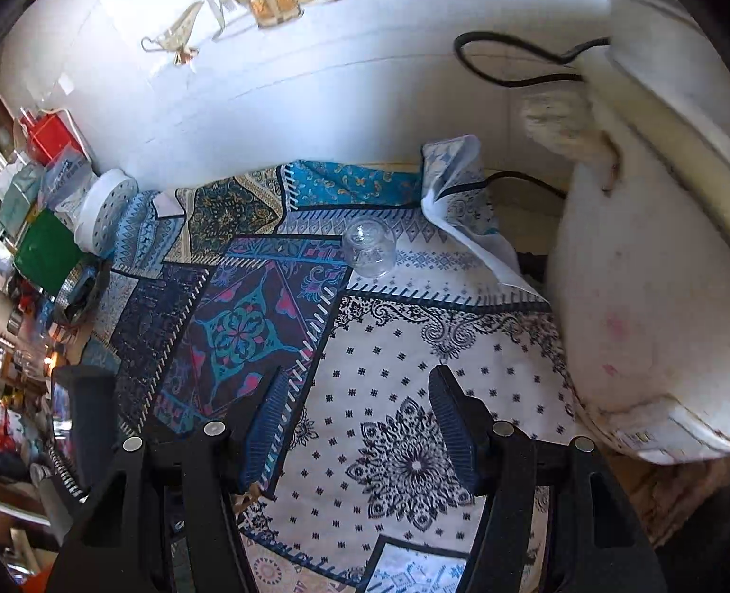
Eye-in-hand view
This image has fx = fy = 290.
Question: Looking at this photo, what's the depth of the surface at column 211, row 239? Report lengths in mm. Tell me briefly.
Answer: Close to 398 millimetres.

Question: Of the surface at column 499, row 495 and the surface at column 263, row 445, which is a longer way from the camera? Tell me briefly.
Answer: Probably the surface at column 263, row 445.

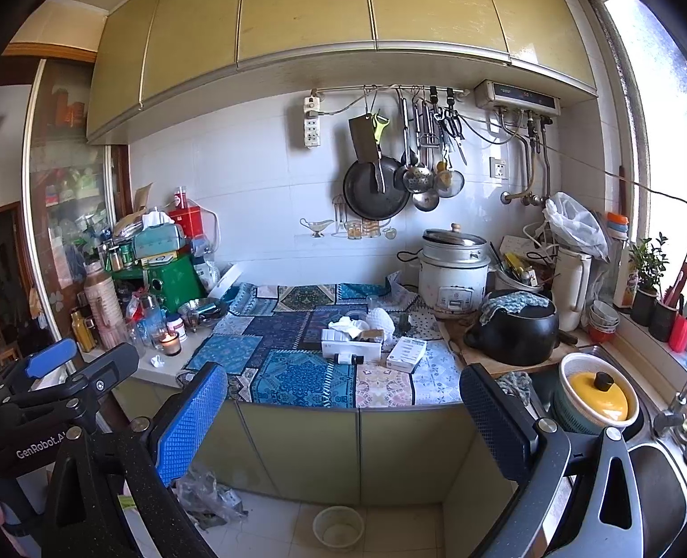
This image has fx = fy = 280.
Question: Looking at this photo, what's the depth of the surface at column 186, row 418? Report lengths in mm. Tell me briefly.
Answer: Close to 73 millimetres.

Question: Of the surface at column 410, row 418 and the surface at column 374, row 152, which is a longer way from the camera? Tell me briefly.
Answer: Probably the surface at column 374, row 152.

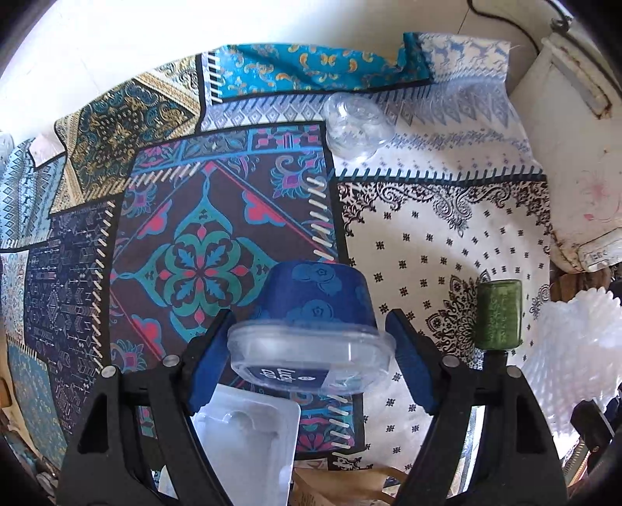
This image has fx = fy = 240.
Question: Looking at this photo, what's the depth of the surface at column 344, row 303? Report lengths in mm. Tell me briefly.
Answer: Close to 98 millimetres.

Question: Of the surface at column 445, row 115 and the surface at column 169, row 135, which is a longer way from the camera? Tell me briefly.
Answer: Probably the surface at column 169, row 135.

